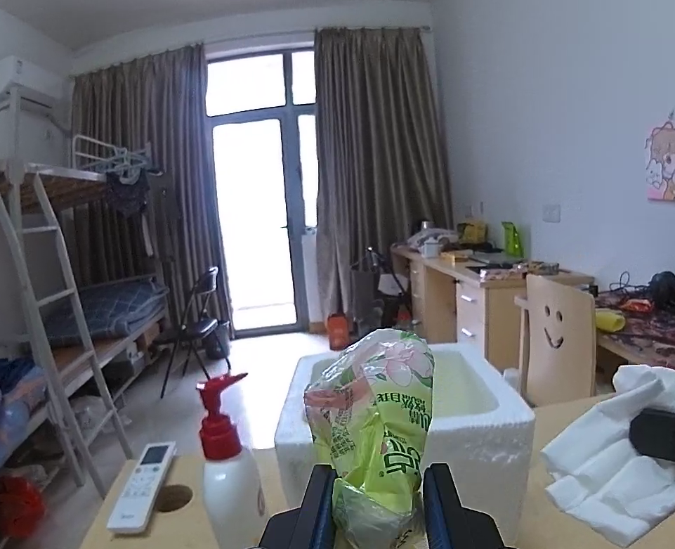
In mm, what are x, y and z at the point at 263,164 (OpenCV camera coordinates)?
(-658, -996, 3746)

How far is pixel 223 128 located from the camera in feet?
12.066

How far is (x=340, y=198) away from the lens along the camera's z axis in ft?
11.881

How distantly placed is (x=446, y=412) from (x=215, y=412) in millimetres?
234

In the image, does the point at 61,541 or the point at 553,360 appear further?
the point at 61,541

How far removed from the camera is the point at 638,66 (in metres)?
1.243

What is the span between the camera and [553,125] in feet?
6.394

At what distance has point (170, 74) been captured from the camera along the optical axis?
3.393 metres

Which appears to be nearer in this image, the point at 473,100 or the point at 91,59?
the point at 473,100

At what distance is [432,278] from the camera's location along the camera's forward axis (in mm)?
2562

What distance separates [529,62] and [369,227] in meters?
1.957

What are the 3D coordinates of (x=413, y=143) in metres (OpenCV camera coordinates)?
(0.629, -1.158, 3.630)

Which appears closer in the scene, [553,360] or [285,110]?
[553,360]

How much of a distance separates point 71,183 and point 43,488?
167.1 centimetres

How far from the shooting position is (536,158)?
2.169 m

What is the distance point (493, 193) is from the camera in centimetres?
277.7

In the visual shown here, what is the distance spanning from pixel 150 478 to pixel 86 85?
4.172 m

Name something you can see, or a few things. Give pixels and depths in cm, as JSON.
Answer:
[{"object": "green tissue pack", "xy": [371, 430], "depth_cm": 10.6}, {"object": "white remote", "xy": [143, 487], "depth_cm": 43.0}, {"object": "white foam box", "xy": [487, 446], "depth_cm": 25.0}, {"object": "cloth", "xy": [615, 466], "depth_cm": 12.4}]
